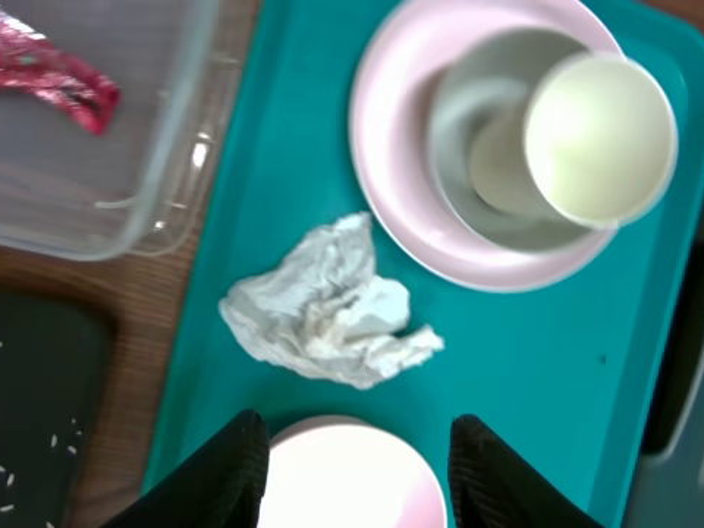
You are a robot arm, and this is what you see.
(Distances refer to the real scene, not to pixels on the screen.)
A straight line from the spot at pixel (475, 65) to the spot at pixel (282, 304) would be seventeen centimetres long.
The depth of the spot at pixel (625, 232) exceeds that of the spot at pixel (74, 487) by five centimetres.
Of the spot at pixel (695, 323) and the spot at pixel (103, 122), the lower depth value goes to the spot at pixel (103, 122).
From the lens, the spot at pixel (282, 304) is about twenty-seven centimetres away.
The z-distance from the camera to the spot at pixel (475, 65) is twenty-six centimetres.
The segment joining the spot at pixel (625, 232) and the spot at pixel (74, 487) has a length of thirty-eight centimetres.
